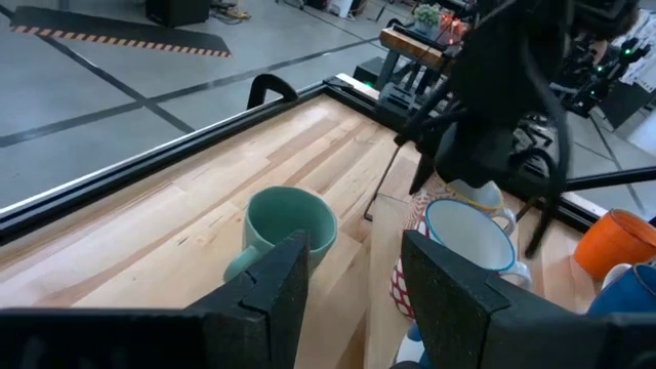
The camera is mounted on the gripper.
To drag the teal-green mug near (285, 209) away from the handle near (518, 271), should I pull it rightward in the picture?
no
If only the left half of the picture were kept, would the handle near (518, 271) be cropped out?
yes
